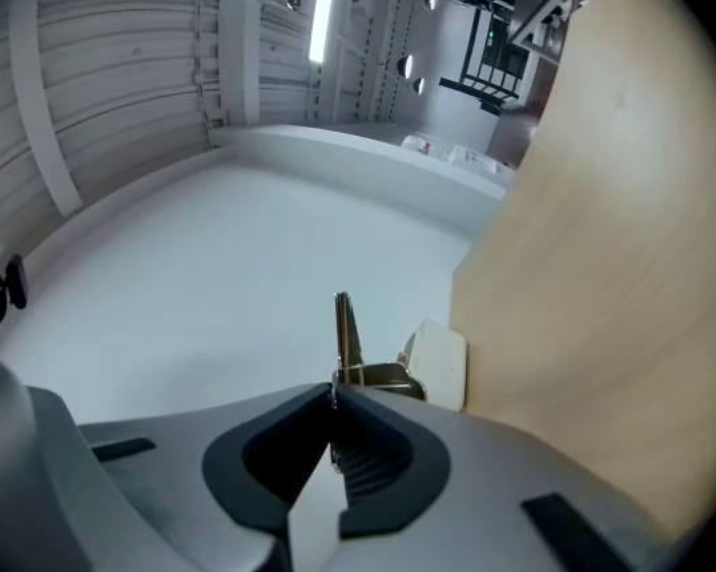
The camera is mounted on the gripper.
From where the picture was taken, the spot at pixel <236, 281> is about 545 millimeters away.
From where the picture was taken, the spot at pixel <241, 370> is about 389 millimeters away.
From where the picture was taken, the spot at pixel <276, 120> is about 1714 millimeters away.
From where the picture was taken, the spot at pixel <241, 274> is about 565 millimeters away.
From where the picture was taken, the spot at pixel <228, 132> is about 1086 millimeters away.
